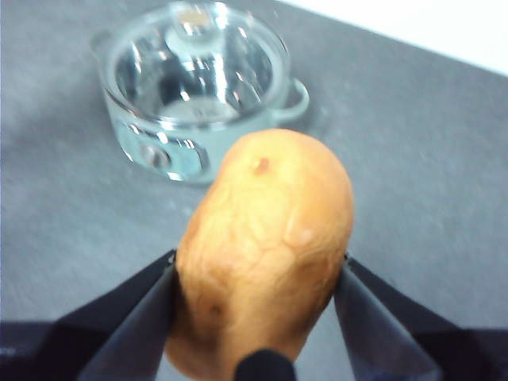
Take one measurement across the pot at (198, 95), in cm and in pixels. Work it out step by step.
Real size ≈ 25.1 cm
Edge pixels: (114, 127), (285, 45)
Size in the image = √((285 − 114)² + (127 − 45)²) = 190 px
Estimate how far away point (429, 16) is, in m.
0.70
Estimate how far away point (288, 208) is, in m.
0.10
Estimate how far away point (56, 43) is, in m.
0.65
